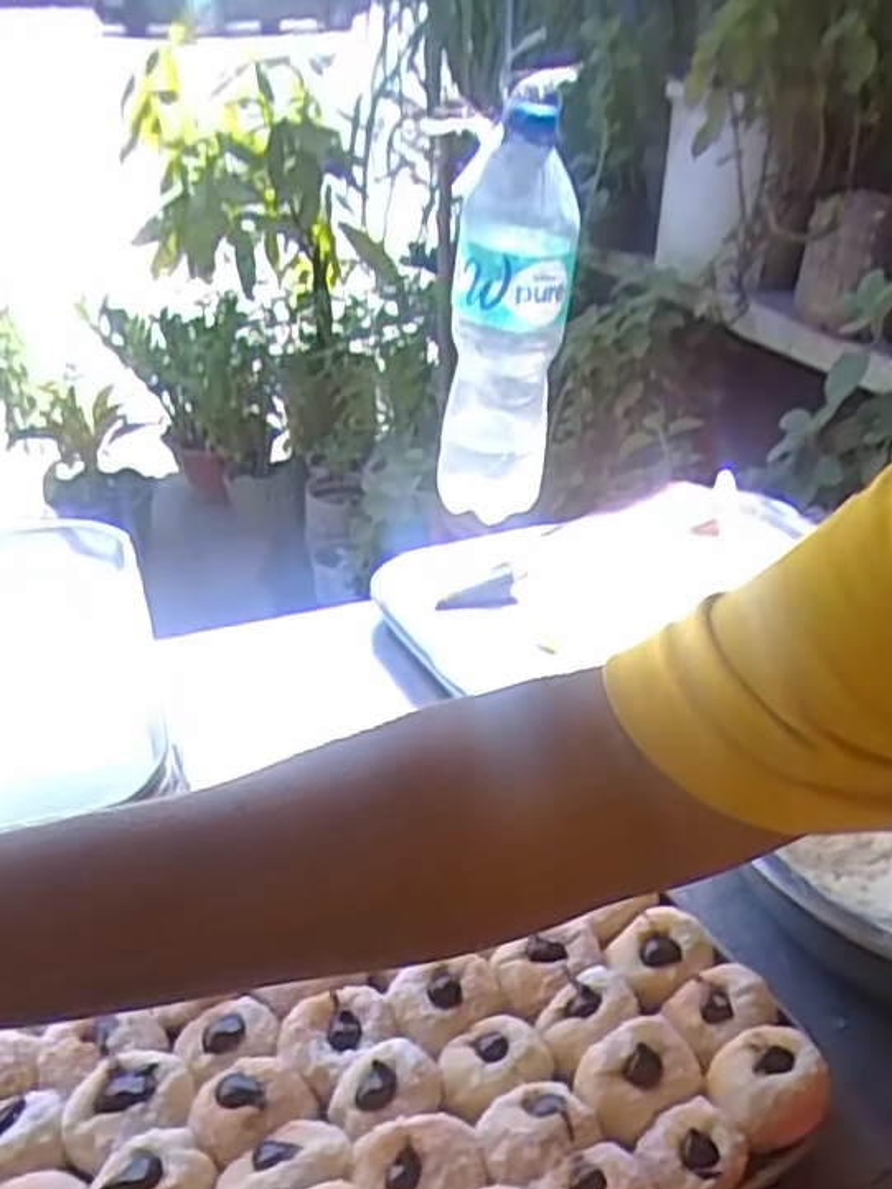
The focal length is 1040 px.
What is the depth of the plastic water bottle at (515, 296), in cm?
74.0
